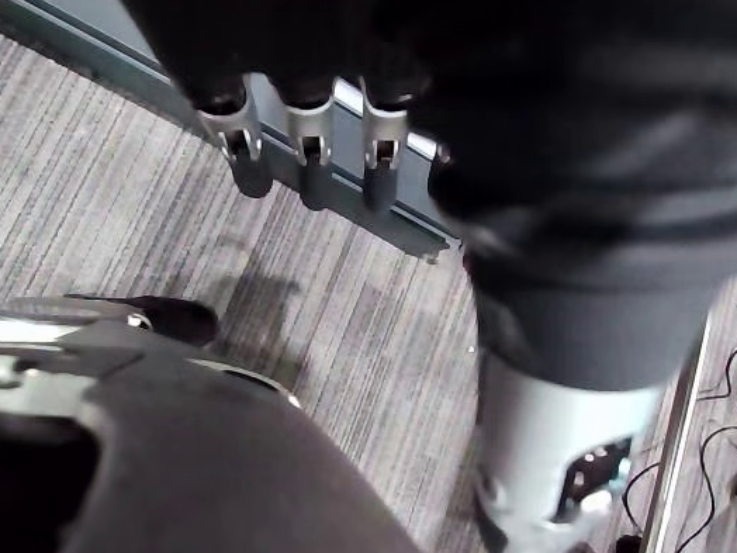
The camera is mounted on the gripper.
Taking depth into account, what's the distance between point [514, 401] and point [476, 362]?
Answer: Around 0.624 m
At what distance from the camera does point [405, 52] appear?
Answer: Around 0.065 m
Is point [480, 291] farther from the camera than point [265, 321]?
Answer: No
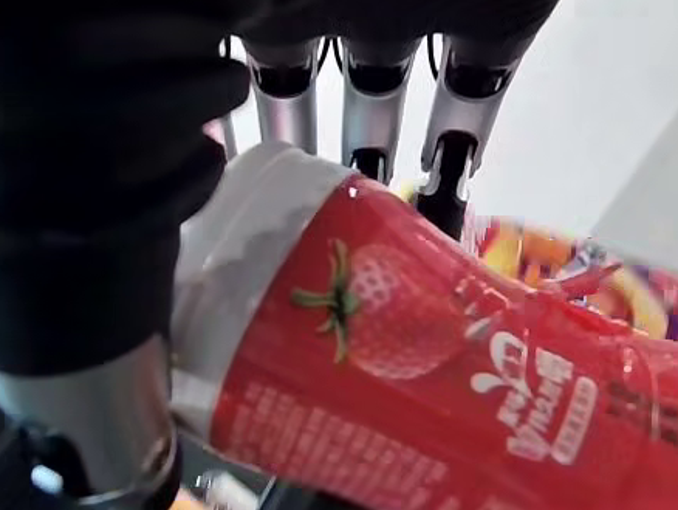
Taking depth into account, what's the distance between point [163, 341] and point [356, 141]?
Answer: Around 0.100 m
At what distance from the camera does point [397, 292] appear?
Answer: Around 0.088 m
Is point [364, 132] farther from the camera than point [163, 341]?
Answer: Yes
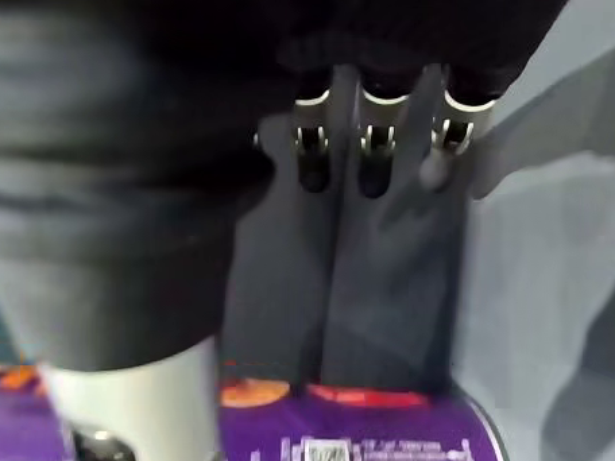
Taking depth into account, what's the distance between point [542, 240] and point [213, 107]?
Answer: Around 0.147 m
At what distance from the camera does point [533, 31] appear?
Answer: Around 0.073 m
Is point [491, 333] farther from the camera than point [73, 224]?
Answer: Yes
